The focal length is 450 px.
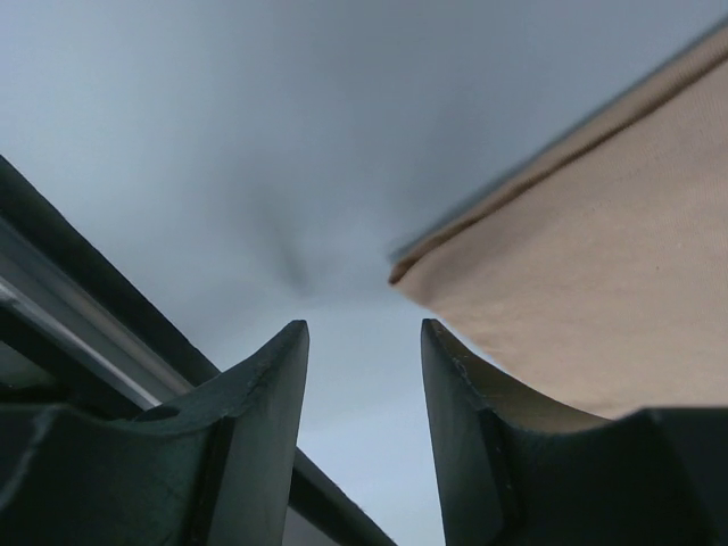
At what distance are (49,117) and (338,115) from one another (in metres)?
0.08

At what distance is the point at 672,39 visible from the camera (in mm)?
104

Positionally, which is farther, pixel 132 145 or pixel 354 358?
pixel 354 358

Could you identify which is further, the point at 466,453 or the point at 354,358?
the point at 354,358

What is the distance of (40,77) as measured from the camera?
0.361ft

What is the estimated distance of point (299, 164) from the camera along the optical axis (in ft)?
0.41

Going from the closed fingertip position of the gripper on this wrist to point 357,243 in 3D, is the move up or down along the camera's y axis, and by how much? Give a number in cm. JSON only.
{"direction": "up", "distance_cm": 2.8}

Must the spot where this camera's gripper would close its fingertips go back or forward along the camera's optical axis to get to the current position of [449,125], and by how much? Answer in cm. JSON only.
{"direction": "back", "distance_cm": 3.1}

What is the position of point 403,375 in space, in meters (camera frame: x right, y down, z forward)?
(0.015, 0.043, 0.192)

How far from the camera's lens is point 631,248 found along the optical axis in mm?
144

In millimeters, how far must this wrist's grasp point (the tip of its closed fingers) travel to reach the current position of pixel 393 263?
24

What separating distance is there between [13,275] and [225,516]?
14.1 centimetres

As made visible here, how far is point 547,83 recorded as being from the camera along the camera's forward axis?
11.1 cm

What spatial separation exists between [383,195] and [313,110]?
0.03m

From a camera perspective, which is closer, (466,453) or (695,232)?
(466,453)

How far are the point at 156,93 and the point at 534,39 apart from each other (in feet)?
0.31

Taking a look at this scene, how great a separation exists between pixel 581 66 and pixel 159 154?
4.46 inches

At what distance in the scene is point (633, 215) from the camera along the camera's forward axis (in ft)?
0.45

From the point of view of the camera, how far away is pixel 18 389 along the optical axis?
18.9 centimetres

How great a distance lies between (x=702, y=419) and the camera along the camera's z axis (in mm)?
34

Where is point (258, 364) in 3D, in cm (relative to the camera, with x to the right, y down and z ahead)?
(-2.5, 2.0, 10.2)

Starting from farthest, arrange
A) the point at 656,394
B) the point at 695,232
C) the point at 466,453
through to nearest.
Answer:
the point at 656,394 → the point at 695,232 → the point at 466,453

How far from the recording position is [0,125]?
0.388 ft

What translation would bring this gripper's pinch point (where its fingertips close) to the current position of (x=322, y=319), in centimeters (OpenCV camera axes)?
(-1.5, -0.2, 1.9)

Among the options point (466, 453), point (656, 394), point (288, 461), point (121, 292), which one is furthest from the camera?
point (656, 394)

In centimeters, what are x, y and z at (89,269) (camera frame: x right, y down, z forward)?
(-10.5, -0.3, 16.5)

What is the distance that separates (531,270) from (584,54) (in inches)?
2.68
